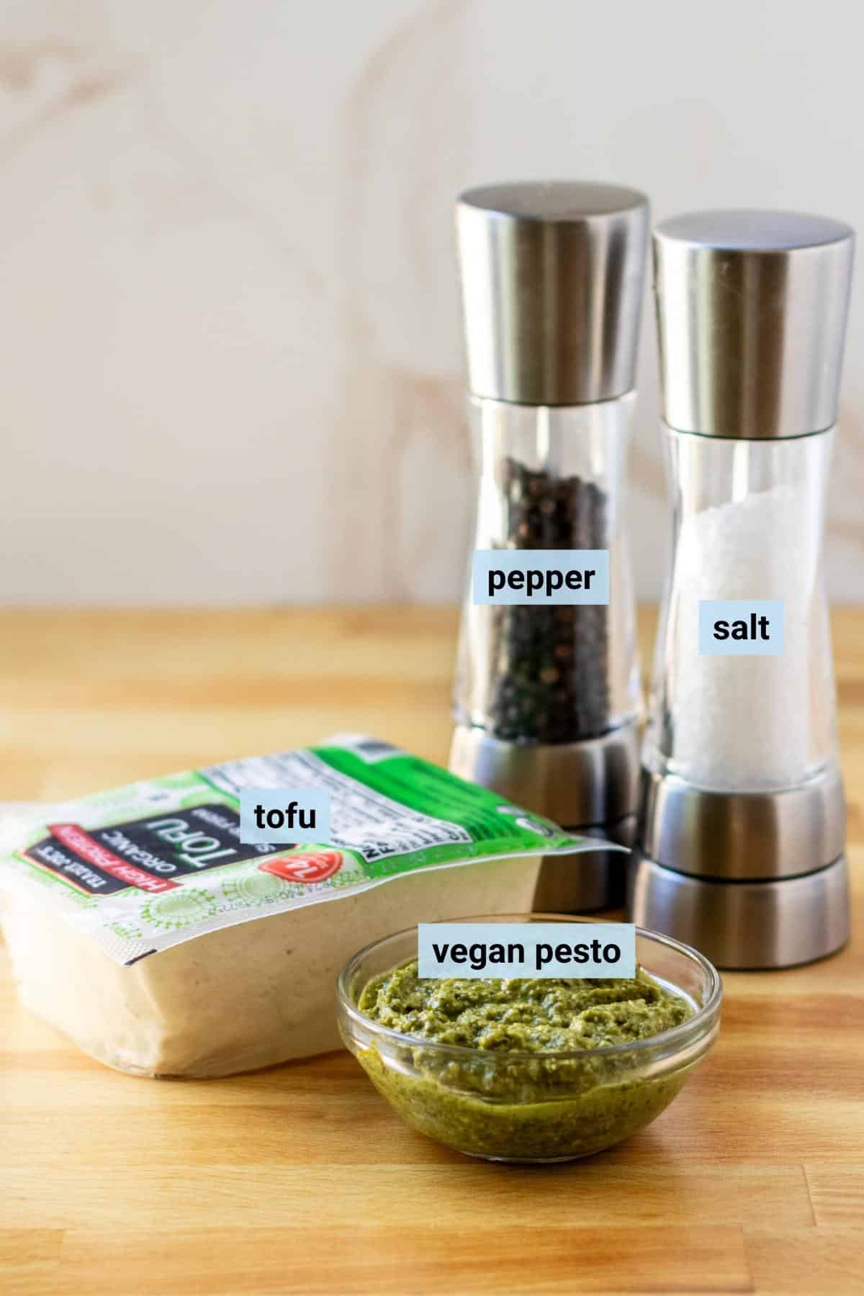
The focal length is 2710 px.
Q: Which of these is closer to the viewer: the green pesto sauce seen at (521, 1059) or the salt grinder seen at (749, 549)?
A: green pesto sauce
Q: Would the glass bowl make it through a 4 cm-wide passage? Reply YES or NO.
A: NO.
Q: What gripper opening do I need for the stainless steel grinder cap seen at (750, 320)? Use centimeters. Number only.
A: 4.7
